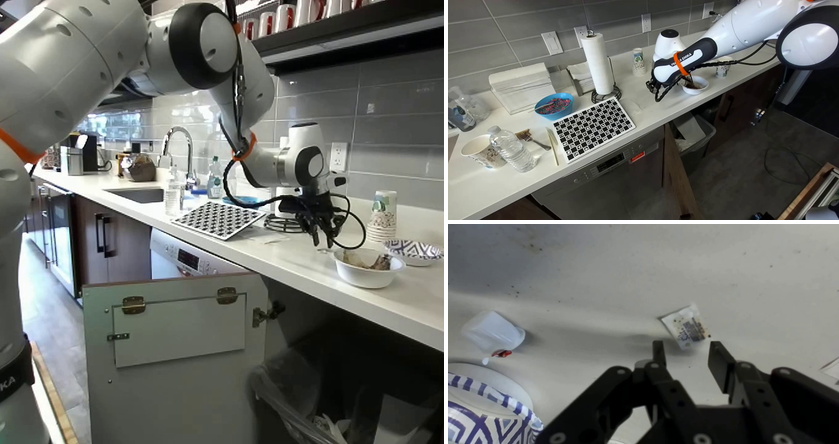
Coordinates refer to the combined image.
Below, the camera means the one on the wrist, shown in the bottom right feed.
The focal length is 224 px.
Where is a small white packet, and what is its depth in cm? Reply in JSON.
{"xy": [684, 326], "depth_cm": 17.0}
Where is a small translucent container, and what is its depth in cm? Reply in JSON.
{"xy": [494, 331], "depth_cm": 16.7}
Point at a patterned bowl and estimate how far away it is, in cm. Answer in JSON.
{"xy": [488, 410], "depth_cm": 27.5}
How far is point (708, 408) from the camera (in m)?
0.095
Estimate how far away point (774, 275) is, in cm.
13.9
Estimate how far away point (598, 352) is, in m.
0.199
